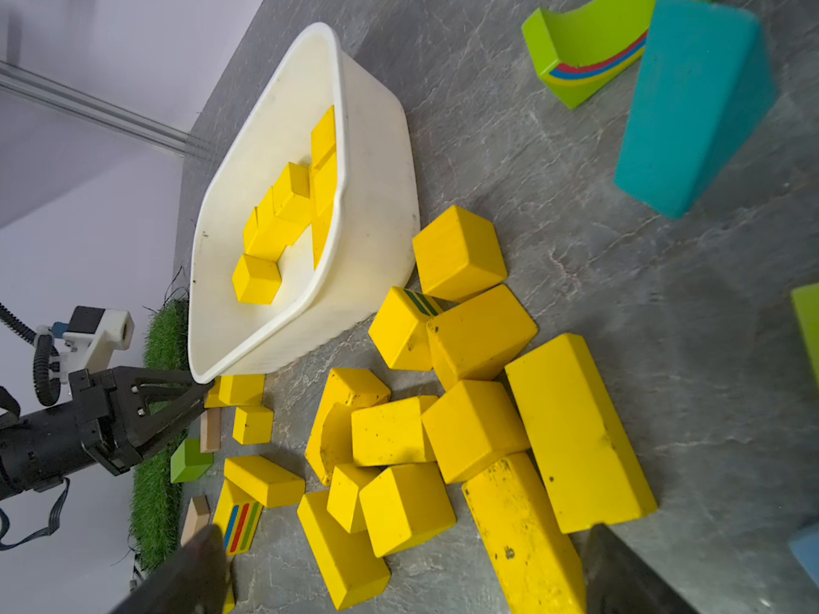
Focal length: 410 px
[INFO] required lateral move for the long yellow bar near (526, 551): right
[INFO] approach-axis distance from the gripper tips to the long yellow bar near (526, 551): 0.038 m
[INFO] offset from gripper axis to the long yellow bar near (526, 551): right: 0.047 m and down: 0.053 m
